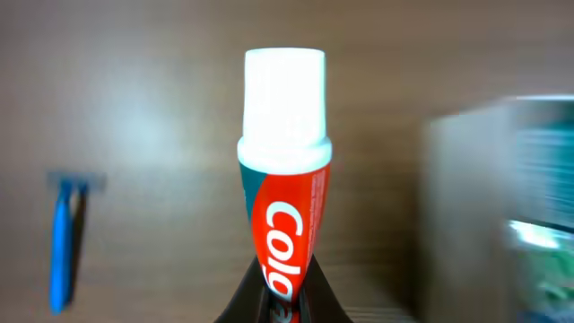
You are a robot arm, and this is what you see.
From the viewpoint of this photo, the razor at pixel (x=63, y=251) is 231 millimetres away.
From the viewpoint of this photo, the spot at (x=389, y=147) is 245 millimetres away.
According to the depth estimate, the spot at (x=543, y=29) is 247 millimetres from the camera.
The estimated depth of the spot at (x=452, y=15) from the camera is 245 millimetres.
